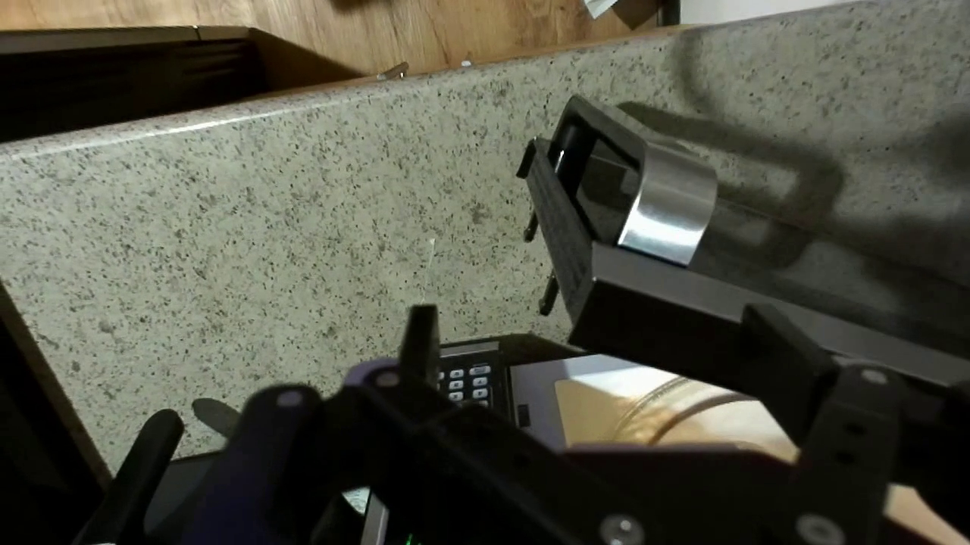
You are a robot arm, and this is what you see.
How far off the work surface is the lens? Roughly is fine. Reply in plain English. The lens's height over the work surface is 45 centimeters.
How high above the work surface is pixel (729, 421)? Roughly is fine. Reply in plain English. Pixel (729, 421) is 5 centimeters above the work surface.
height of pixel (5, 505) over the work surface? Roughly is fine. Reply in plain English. Measured up from the work surface, pixel (5, 505) is at 7 centimeters.
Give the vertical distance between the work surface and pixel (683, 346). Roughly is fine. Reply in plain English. Pixel (683, 346) is 28 centimeters above the work surface.
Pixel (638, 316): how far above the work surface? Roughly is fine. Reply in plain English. Pixel (638, 316) is 28 centimeters above the work surface.
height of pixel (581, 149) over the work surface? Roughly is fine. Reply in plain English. Pixel (581, 149) is 9 centimeters above the work surface.
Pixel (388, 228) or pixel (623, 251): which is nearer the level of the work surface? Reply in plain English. The one that's lower is pixel (388, 228).
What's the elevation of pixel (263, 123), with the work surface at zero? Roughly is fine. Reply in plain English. Measured up from the work surface, pixel (263, 123) is at 0 centimeters.
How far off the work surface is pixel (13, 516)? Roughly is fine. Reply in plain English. Relative to the work surface, the height of pixel (13, 516) is 7 centimeters.
